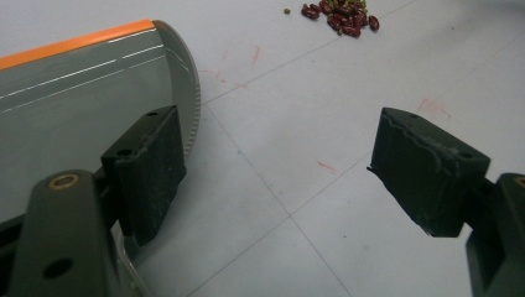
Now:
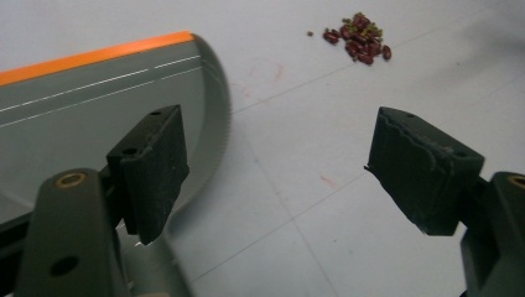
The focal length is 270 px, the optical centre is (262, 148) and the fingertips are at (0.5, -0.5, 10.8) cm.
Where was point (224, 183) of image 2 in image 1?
[203, 182]
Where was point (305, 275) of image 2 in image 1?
[313, 283]
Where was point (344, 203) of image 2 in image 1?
[351, 190]
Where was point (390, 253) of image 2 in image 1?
[413, 243]
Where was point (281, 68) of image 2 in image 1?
[258, 49]
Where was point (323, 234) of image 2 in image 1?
[330, 230]
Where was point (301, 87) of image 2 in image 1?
[283, 67]
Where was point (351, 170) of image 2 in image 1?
[352, 151]
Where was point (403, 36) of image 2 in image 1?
[389, 6]
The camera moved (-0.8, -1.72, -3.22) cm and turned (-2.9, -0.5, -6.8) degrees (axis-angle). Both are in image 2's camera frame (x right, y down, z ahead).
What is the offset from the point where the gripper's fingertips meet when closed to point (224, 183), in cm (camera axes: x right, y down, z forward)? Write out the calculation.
Same point in image 1: (203, 182)
Lens distortion: small
With the camera's turn undone = (203, 182) rotated by (2.9, 0.5, 6.8) degrees = (203, 161)
Shift in y = 161 − 183 = -22 px
Pixels from centre = 161 − 148 = 13 px
Depth = (focal length × move down − pixels from centre × move ahead) / shift = (270 × (-1.72) − 13 × (-3.22)) / (-22) = (-464.4 − (-41.86)) / (-22) = -422.54 / (-22) = 19.2 cm
Right of the camera = (x − centre x) × depth / focal length = (224 − 262) × 19.2 / 270 = -2.7 cm
Down from the camera = (y − centre y) × depth / focal length = (183 − 148) × 19.2 / 270 = 2.5 cm
From the fingertips = (right, down, depth) − fingertips = (-2.7, 2.5, 19.2) − (0.5, -0.5, 10.8) = (-3.2, 3.0, 8.4) cm
Between the fingers? no
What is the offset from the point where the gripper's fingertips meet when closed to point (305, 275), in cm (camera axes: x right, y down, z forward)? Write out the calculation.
Same point in image 1: (313, 283)
Lens distortion: small
With the camera's turn undone = (313, 283) rotated by (2.9, 0.5, 6.8) degrees = (299, 272)
Shift in x = 299 − 305 = -6 px, too small to triangulate
Depth by eye ≈ 17.8 cm
Right of the camera = (x − centre x) × depth / focal length = (305 − 262) × 17.8 / 270 = 2.8 cm
Down from the camera = (y − centre y) × depth / focal length = (275 − 148) × 17.8 / 270 = 8.4 cm
From the fingertips = (right, down, depth) − fingertips = (2.8, 8.4, 17.8) − (0.5, -0.5, 10.8) = (2.3, 8.9, 7.0) cm
Between the fingers? no
